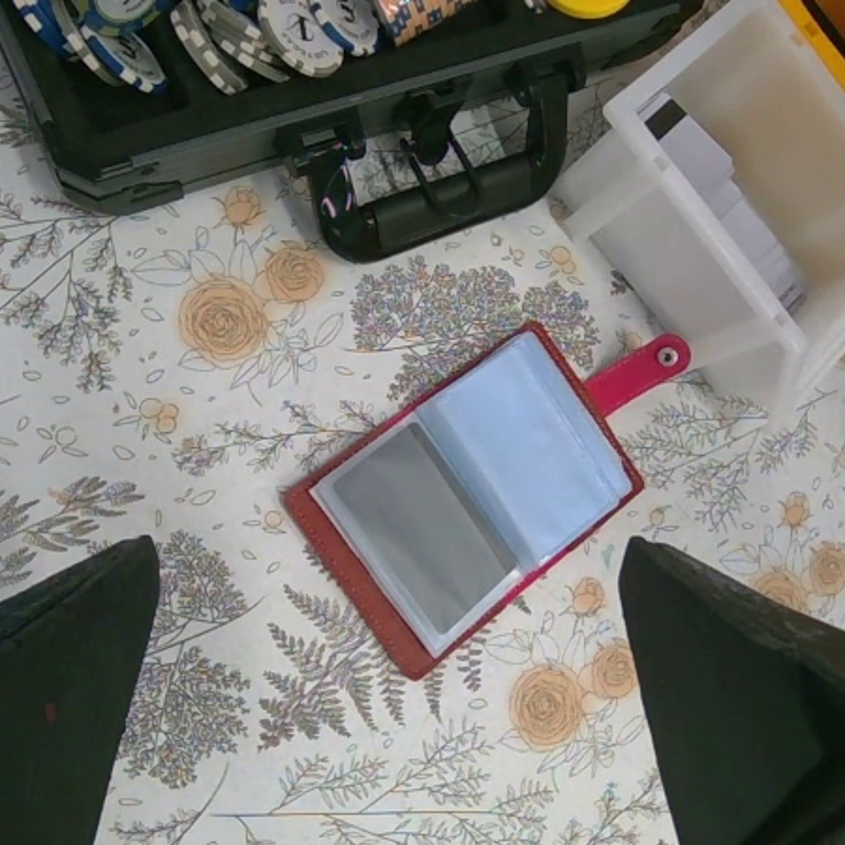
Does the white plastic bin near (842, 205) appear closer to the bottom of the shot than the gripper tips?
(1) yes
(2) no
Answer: 2
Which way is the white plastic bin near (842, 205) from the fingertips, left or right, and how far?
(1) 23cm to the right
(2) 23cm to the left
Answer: 1
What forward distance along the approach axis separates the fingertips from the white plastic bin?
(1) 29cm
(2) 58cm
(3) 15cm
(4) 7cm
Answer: 1
